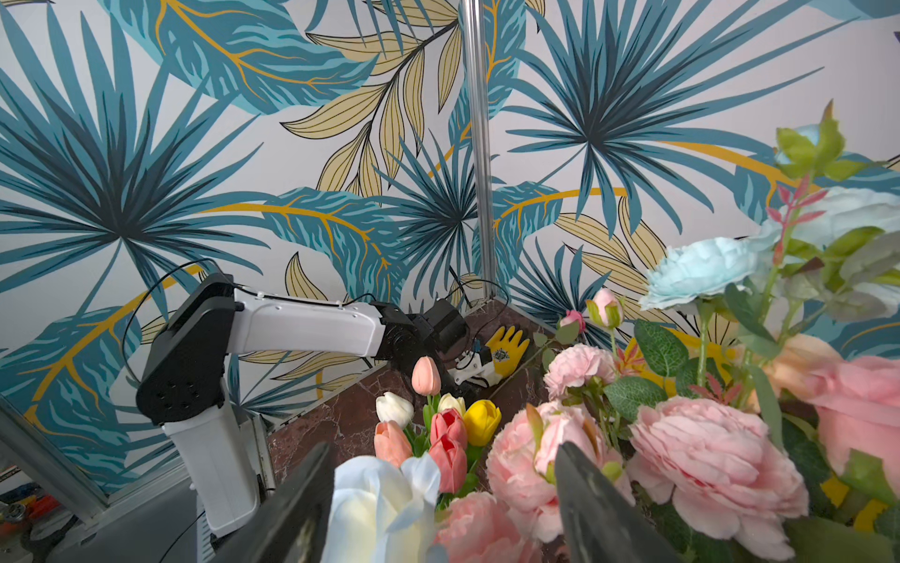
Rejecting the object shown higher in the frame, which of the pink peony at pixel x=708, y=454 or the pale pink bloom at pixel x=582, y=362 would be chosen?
the pink peony
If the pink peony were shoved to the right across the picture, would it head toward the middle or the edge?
the edge
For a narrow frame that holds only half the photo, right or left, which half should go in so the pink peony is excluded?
left
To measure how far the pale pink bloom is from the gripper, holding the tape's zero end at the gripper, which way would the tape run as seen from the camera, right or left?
right
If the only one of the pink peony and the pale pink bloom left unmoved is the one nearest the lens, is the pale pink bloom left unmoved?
no
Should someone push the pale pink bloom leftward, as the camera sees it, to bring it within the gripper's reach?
yes
